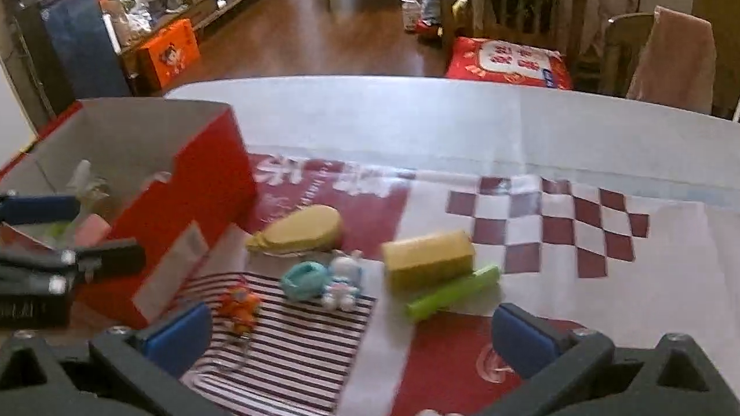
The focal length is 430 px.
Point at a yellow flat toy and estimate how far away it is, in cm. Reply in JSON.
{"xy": [299, 230], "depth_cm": 38.9}
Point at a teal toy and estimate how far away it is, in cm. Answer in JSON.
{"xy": [305, 280], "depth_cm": 34.4}
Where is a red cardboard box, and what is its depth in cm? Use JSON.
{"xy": [189, 204], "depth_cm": 36.7}
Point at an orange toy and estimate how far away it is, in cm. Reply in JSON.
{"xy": [241, 303], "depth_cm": 34.4}
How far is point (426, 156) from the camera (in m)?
0.478
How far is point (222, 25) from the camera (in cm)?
330.5
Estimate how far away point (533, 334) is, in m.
0.100
